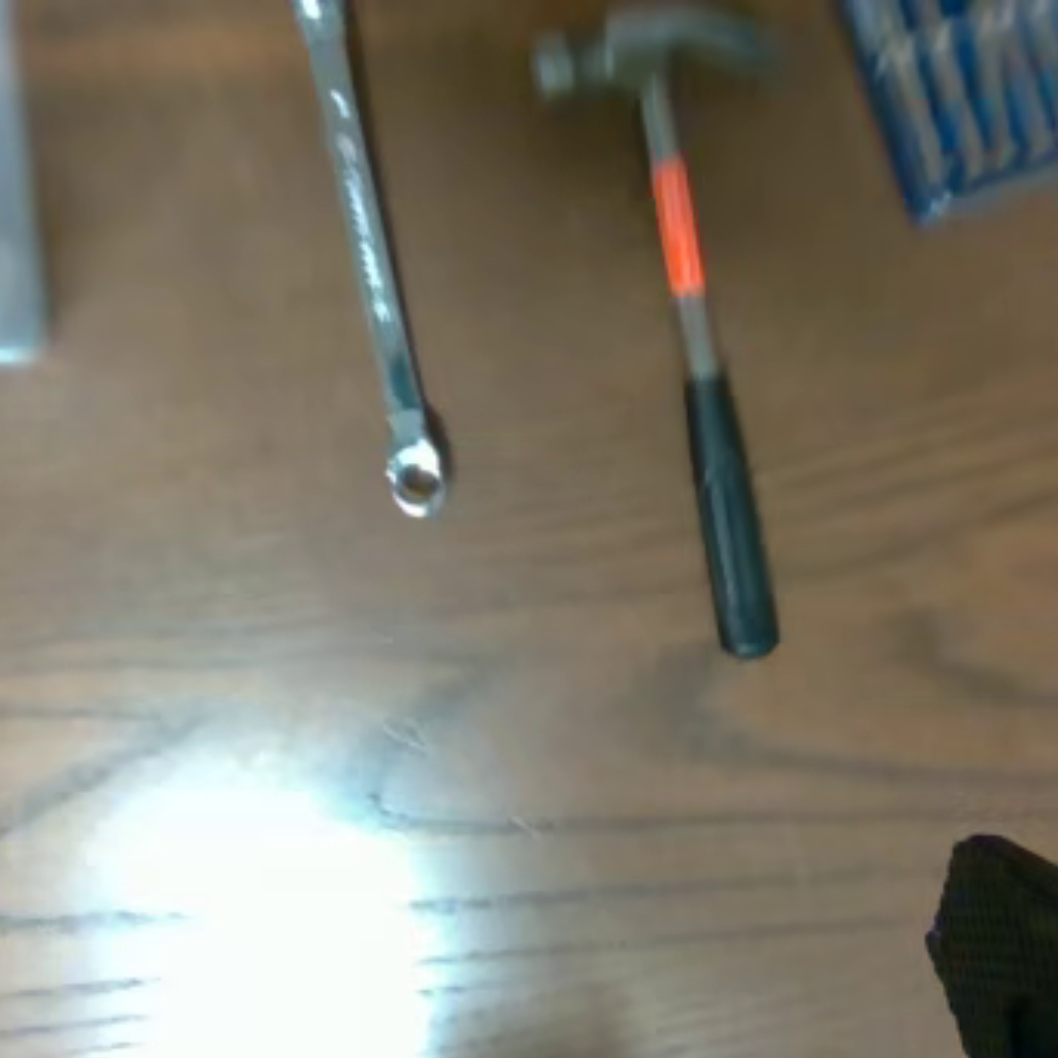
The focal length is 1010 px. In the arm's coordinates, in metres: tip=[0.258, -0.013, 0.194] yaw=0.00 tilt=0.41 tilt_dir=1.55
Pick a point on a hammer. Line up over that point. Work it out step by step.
Hammer: at (620, 63)
Where the gripper would land: (446, 656)
Offset right in the image ≈ 0.046 m
Offset up in the image ≈ 0.164 m
Image right, in the arm's axes = (cos(yaw), sin(yaw)) = (cos(0.00), sin(0.00)) = (1.000, 0.000)
Image up, in the arm's axes = (-sin(yaw), cos(yaw)) = (0.000, 1.000)
Move = offset right * image right + offset up * image up = 0.046 * (1.000, 0.000) + 0.164 * (0.000, 1.000) = (0.046, 0.164) m
Goal = tip + move = (0.258, -0.013) + (0.046, 0.164) = (0.304, 0.151) m
Length of the move = sqrt(0.046^2 + 0.164^2) = 0.170 m
Lined up already (within 0.02 m)? 0.170 >= 0.02, so no
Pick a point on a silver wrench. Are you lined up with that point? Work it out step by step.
Silver wrench: at (391, 323)
Where the gripper would land: (446, 656)
Offset right in the image ≈ -0.016 m
Offset up in the image ≈ 0.096 m
Image right, in the arm's axes = (cos(yaw), sin(yaw)) = (cos(0.00), sin(0.00)) = (1.000, 0.000)
Image up, in the arm's axes = (-sin(yaw), cos(yaw)) = (0.000, 1.000)
Move = offset right * image right + offset up * image up = -0.016 * (1.000, 0.000) + 0.096 * (0.000, 1.000) = (-0.016, 0.096) m
Goal = tip + move = (0.258, -0.013) + (-0.016, 0.096) = (0.242, 0.083) m
Length of the move = sqrt((-0.016)^2 + 0.096^2) = 0.097 m
Lined up (within 0.02 m)? 0.097 >= 0.02, so no
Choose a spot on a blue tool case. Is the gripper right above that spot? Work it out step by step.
Blue tool case: at (1025, 88)
Where the gripper would land: (446, 656)
Offset right in the image ≈ 0.160 m
Offset up in the image ≈ 0.160 m
Image right, in the arm's axes = (cos(yaw), sin(yaw)) = (cos(0.00), sin(0.00)) = (1.000, 0.000)
Image up, in the arm's axes = (-sin(yaw), cos(yaw)) = (0.000, 1.000)
Move = offset right * image right + offset up * image up = 0.160 * (1.000, 0.000) + 0.160 * (0.000, 1.000) = (0.160, 0.160) m
Goal = tip + move = (0.258, -0.013) + (0.160, 0.160) = (0.418, 0.147) m
Length of the move = sqrt(0.160^2 + 0.160^2) = 0.226 m
Lined up (within 0.02 m)? 0.226 >= 0.02, so no
